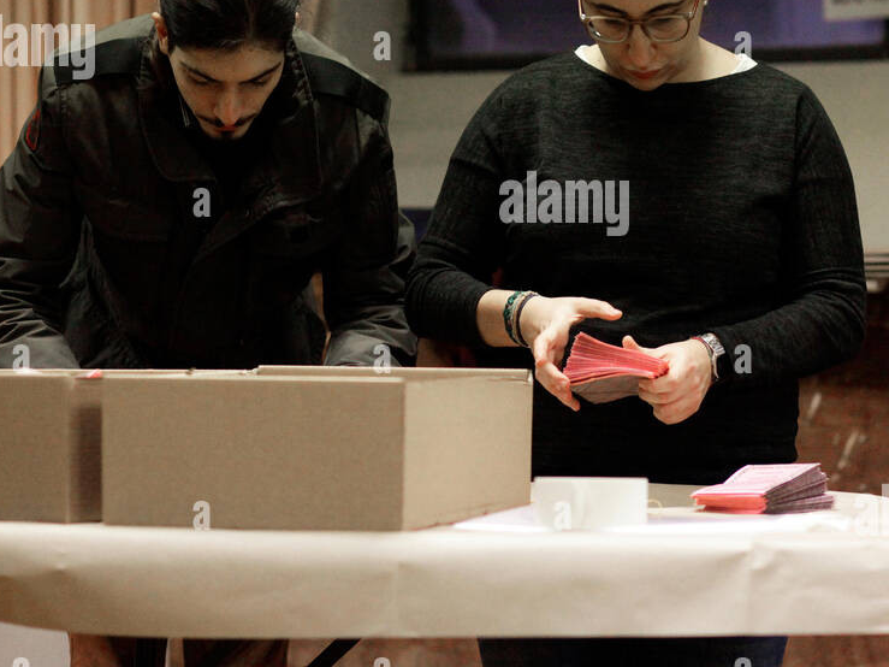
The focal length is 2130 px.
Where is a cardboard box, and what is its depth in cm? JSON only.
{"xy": [315, 449], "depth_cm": 204.2}
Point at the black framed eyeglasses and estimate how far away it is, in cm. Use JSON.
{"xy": [627, 24], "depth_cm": 248.4}
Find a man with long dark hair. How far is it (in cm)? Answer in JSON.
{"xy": [199, 224], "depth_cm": 268.0}
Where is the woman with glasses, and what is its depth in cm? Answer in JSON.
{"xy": [651, 269], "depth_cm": 250.6}
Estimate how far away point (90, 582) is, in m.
2.027
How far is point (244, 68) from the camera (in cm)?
251.4
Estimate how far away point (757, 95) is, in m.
2.560
